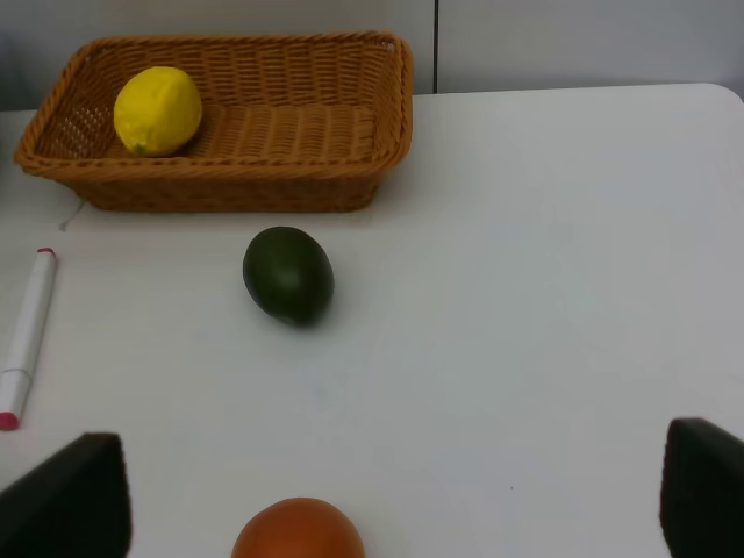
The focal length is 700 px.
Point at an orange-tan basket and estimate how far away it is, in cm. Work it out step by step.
Location: (234, 187)
Edge pixels: (30, 122), (412, 122)
Size in pixels = 412 − 30 = 382 px
Physical size ≈ 31.8 cm
Distance = focal length × physical size ÷ size in pixels = 700 × 31.8 ÷ 382 = 58.3 cm
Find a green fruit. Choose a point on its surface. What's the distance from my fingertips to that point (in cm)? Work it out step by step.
Where the fingertips would meet: at (396, 463), depth ≈ 12.0 cm
Green fruit: at (288, 273), depth ≈ 45.9 cm
Ahead = object depth − fingertip depth = 45.9 − 12.0 = 33.9 cm
Right of the fingertips ≈ -5.7 cm
Down from the fingertips ≈ -3.7 cm
Distance = √(ahead² + right² + down²) = √(33.9² + (-5.7)² + (-3.7)²) = 34.6 cm
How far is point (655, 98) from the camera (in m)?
0.684
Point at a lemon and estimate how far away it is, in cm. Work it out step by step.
Location: (157, 111)
Edge pixels: (133, 77), (181, 146)
Size in pixels = √((181 − 133)² + (146 − 77)²) = 84 px
Physical size ≈ 7.0 cm
Distance = focal length × physical size ÷ size in pixels = 700 × 7.0 ÷ 84 = 58.3 cm
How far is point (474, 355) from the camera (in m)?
0.472
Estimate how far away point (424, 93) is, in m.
0.764
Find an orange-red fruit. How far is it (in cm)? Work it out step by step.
Location: (299, 534)
Edge pixels: (243, 527), (355, 527)
Size in pixels = 355 − 243 = 112 px
Physical size ≈ 5.6 cm
Distance = focal length × physical size ÷ size in pixels = 700 × 5.6 ÷ 112 = 35.0 cm
